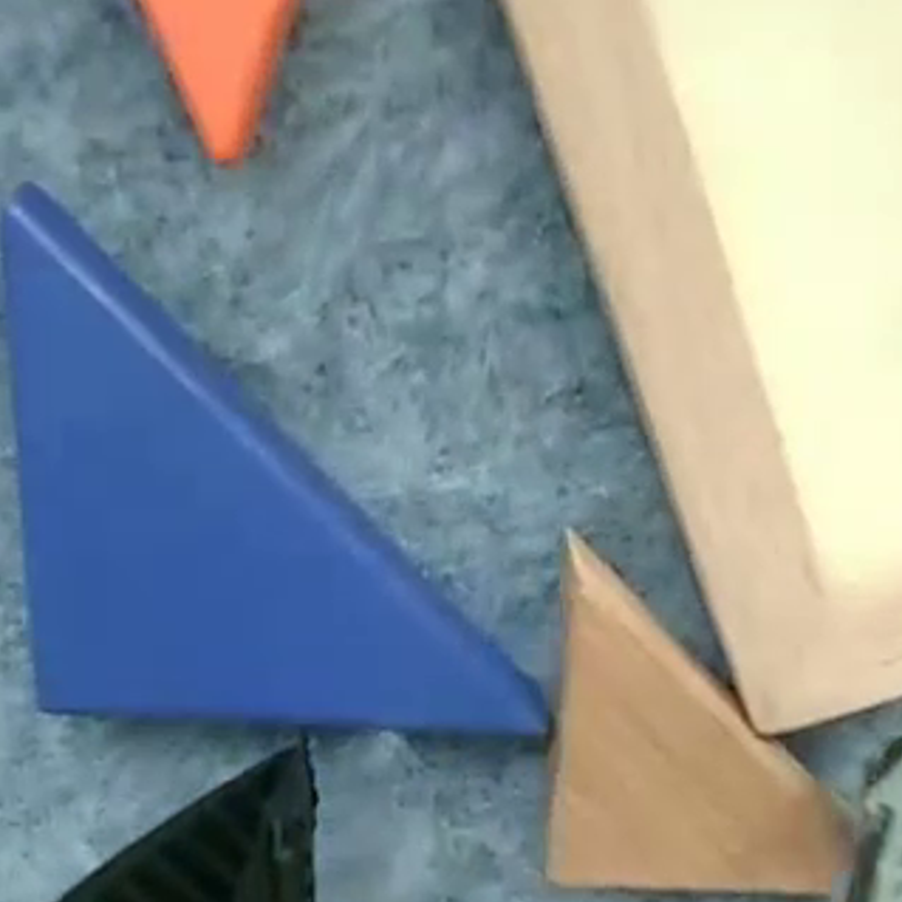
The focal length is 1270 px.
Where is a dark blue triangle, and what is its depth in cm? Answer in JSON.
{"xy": [213, 583], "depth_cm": 11.3}
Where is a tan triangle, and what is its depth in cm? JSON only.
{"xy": [677, 798], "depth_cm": 11.7}
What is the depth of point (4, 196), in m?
0.11
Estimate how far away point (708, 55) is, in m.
0.10
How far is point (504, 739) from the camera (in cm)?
12.6
